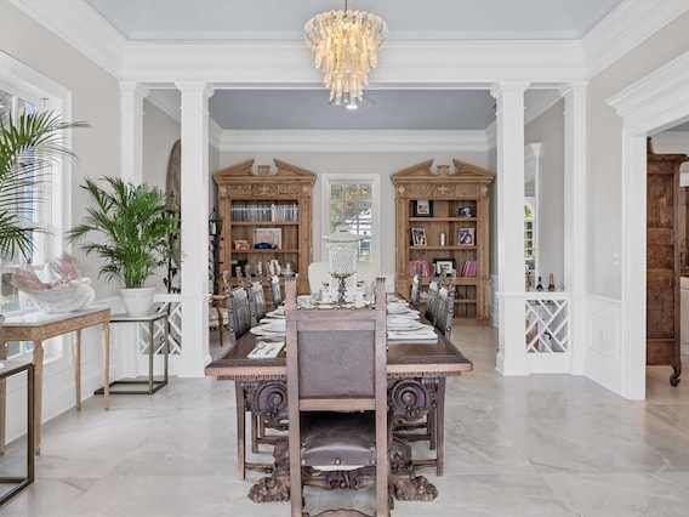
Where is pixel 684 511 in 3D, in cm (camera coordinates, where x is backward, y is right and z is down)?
(-235, 155, 115)

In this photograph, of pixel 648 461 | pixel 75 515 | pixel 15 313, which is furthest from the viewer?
pixel 15 313

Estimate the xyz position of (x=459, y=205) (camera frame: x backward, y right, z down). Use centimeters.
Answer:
(-810, 179, -82)

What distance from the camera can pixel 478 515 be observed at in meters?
2.32

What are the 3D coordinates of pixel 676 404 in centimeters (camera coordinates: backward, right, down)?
(-400, 256, 113)

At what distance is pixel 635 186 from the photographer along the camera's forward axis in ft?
13.6

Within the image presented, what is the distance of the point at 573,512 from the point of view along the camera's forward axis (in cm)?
234

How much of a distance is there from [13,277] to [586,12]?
15.7ft

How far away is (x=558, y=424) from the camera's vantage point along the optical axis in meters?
3.52

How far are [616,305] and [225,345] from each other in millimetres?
4328

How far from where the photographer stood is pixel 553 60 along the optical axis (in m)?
4.83

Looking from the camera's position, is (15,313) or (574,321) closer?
(15,313)

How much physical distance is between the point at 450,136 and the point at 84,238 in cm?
557

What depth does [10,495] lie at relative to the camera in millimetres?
2476

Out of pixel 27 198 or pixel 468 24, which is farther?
pixel 468 24

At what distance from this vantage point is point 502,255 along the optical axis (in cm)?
497

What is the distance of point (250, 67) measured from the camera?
4876 mm

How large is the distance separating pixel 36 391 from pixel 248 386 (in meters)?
1.62

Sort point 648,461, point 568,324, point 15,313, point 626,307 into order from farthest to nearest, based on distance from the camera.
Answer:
point 568,324
point 626,307
point 15,313
point 648,461

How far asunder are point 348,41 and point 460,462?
2893mm

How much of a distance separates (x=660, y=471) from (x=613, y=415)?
0.96 m

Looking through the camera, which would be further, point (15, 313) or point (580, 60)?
point (580, 60)

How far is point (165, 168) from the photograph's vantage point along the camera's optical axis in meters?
6.13
